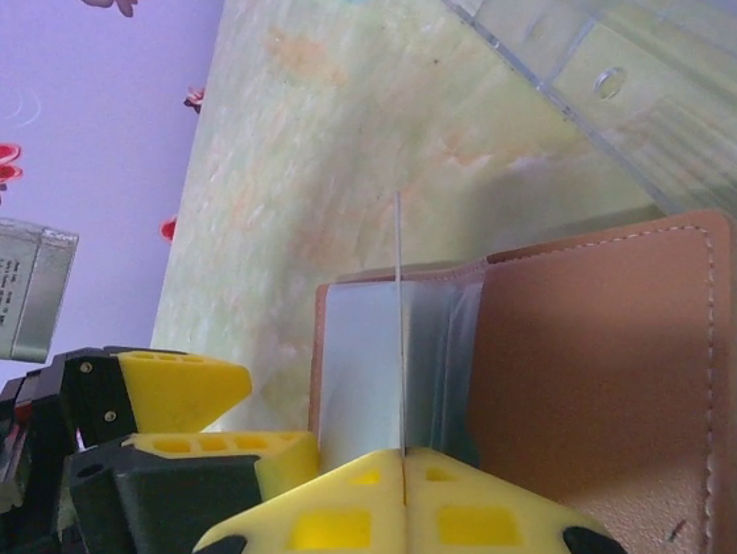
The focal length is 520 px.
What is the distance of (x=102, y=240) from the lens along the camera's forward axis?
0.623m

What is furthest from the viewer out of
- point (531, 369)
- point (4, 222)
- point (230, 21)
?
point (230, 21)

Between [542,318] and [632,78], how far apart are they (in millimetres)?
59

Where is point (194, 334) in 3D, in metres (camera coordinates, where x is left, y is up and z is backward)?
(0.139, -0.046, -0.417)

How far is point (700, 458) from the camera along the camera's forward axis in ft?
0.248

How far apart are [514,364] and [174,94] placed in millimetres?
674

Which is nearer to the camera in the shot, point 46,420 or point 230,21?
point 46,420

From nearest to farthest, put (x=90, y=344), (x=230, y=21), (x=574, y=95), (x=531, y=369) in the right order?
(x=531, y=369) → (x=574, y=95) → (x=230, y=21) → (x=90, y=344)

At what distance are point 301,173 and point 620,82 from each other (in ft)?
0.632

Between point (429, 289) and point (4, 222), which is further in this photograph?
point (4, 222)

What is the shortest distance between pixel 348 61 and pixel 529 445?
0.214 m

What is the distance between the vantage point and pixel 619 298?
91 mm

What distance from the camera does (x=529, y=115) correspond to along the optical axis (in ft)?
0.455

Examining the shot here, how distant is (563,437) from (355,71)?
204 mm

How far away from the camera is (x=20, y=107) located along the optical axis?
0.585 metres

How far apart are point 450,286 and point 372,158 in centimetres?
9.7

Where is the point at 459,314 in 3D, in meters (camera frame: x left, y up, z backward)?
(-0.023, -0.009, -0.129)

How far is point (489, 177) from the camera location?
0.148 metres

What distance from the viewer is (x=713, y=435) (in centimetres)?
7.5

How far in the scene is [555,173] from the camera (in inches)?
4.99

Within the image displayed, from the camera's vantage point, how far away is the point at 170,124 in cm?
66.5

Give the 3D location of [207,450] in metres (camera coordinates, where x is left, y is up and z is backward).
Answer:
(0.047, -0.051, -0.153)
